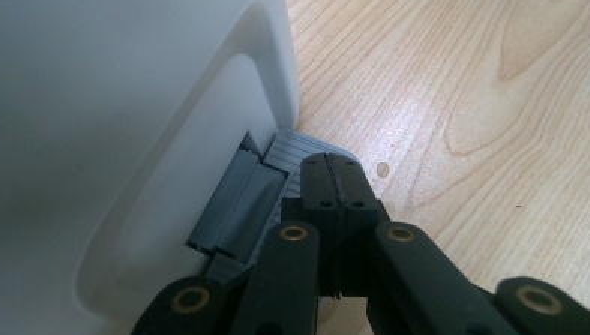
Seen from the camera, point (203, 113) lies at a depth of 7.5 cm.
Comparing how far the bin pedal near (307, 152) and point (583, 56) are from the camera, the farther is point (583, 56).
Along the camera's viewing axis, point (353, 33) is 15.8 cm out.
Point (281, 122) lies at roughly 10.9 cm from the camera.
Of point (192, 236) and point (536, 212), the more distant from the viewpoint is point (536, 212).
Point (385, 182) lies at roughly 12.5 cm from the camera.
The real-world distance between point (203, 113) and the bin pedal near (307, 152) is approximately 4.3 cm.
